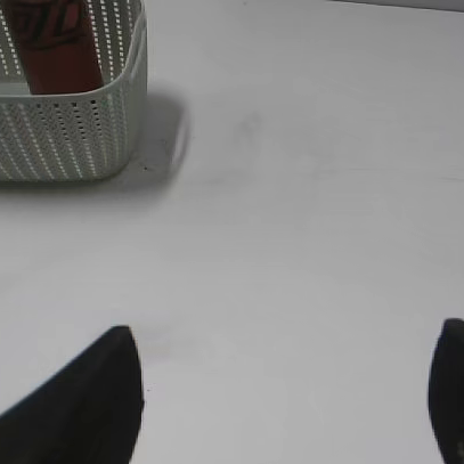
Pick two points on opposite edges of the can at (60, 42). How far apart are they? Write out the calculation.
Actual span ≈ 5.1 cm
Endpoints: (17, 50), (93, 36)
Span in pixels = √((93 − 17)² + (50 − 36)²) = 77 px
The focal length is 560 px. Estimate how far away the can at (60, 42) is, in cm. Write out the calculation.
Depth = focal length × actual span ÷ span in pixels = 560 × 5.1 ÷ 77 = 37.1 cm
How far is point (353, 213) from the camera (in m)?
0.418
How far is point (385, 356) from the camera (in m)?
0.342
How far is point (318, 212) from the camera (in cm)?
41.8
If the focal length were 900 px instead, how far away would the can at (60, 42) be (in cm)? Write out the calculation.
Depth = focal length × actual span ÷ span in pixels = 900 × 5.1 ÷ 77 = 59.6 cm
